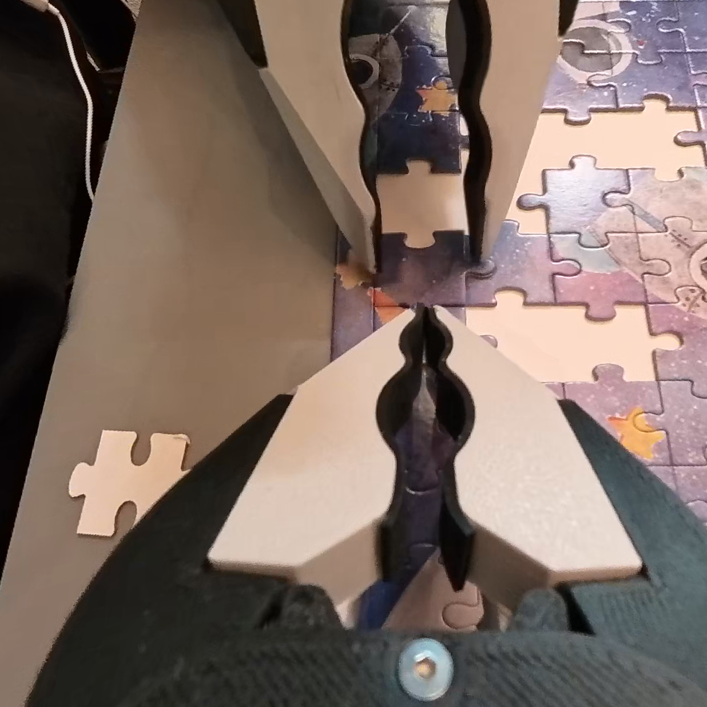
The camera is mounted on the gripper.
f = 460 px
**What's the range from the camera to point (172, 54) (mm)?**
about 203 mm

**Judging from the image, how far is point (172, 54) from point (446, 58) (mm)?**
about 112 mm

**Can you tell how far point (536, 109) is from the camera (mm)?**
about 121 mm

